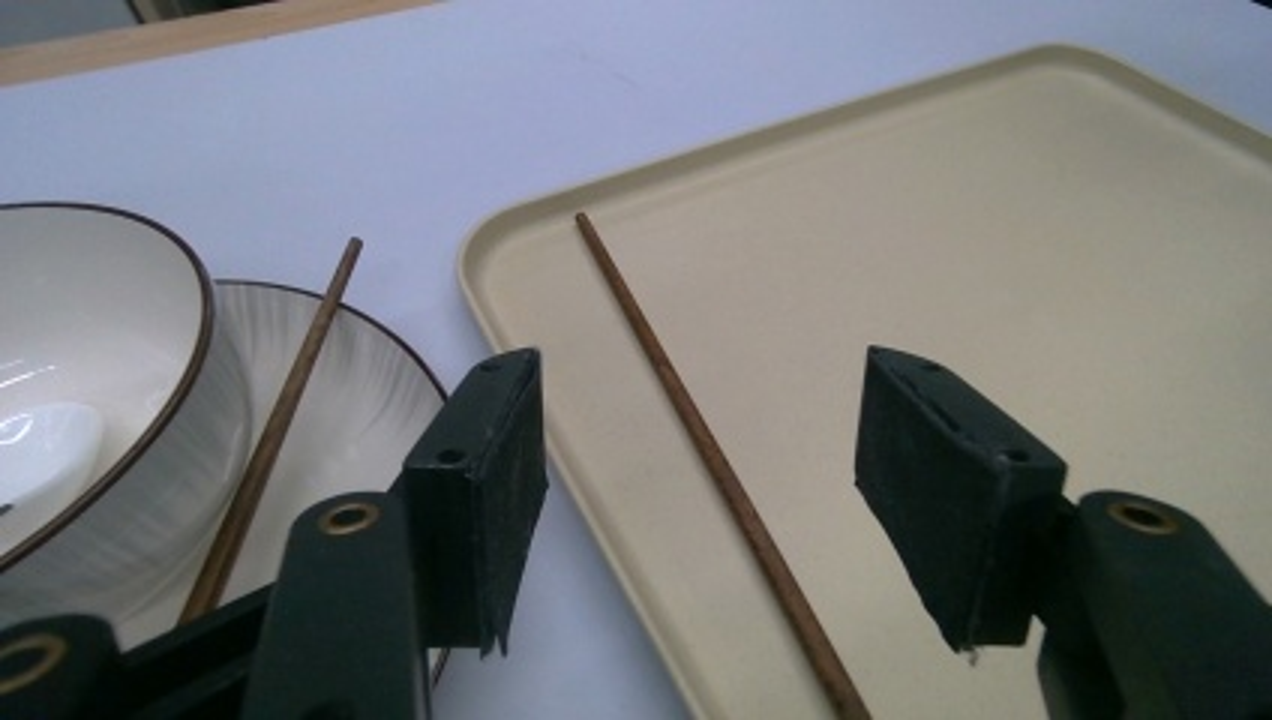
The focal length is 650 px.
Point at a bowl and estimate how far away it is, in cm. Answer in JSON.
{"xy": [118, 346], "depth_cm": 17.8}
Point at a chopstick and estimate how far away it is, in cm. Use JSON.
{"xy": [820, 652], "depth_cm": 16.9}
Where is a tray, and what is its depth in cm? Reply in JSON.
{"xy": [1003, 220], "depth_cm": 28.3}
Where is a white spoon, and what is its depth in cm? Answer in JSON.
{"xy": [49, 433], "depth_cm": 17.2}
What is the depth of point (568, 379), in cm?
22.1
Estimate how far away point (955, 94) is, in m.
0.344
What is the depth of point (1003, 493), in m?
0.070
